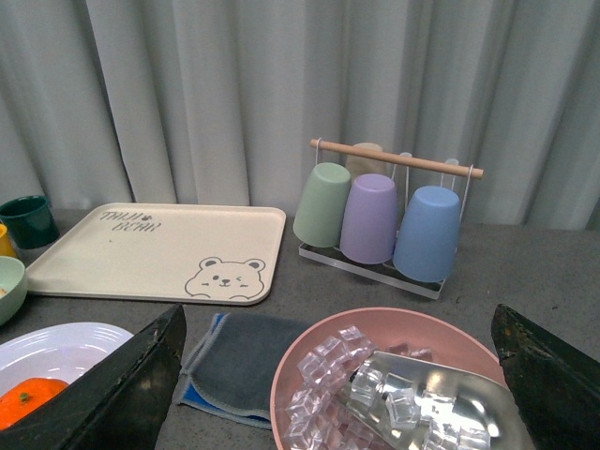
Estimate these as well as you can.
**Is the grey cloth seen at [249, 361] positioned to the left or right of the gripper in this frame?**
left

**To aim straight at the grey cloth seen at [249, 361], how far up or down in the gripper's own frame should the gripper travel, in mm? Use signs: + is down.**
269

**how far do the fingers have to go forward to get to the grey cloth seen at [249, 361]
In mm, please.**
213

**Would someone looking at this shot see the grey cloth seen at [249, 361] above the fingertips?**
no

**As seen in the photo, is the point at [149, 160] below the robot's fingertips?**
no

